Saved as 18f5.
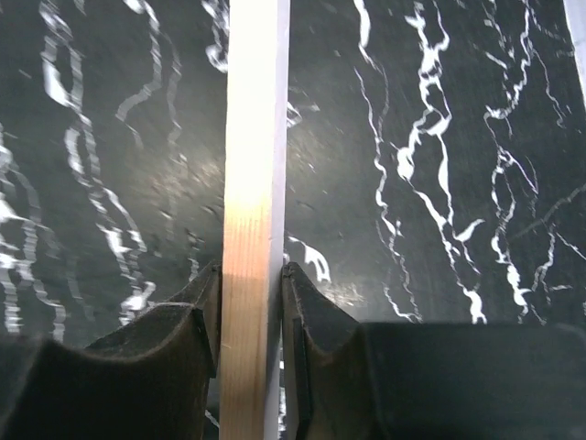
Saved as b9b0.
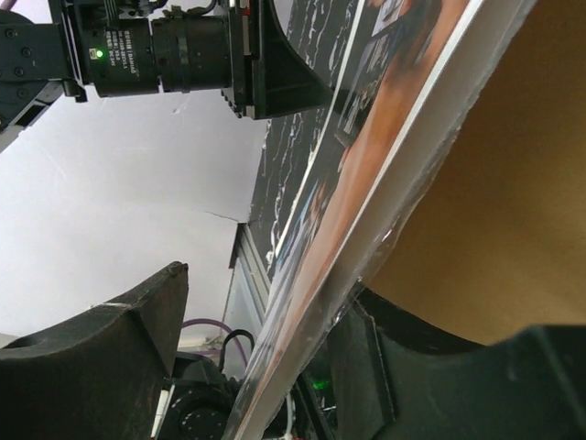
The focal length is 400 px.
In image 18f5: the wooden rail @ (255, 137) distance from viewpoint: 122 millimetres
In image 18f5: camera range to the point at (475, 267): 279 millimetres
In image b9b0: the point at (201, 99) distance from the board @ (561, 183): 445 millimetres
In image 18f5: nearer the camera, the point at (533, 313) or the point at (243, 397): the point at (243, 397)
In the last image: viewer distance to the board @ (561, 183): 176 millimetres
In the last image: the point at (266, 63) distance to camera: 316 millimetres
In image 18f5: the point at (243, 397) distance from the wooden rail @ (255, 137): 80 millimetres
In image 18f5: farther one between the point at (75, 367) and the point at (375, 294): the point at (375, 294)
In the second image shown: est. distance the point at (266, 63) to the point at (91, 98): 281 millimetres
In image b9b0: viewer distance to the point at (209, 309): 721 millimetres
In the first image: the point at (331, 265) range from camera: 262 millimetres
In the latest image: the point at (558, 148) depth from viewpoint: 178 millimetres
